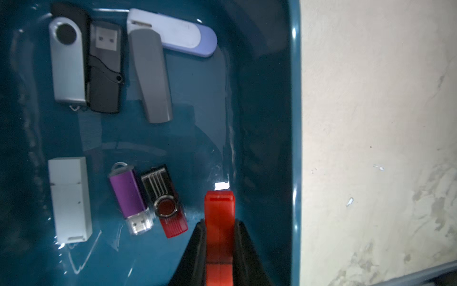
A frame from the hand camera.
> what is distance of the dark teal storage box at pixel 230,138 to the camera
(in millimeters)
The camera is 130 mm from the dark teal storage box at pixel 230,138.
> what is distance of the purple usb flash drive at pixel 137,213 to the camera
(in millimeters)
The camera is 118 mm from the purple usb flash drive at pixel 137,213.
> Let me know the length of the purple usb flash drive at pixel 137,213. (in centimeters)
Around 5.3 cm long.
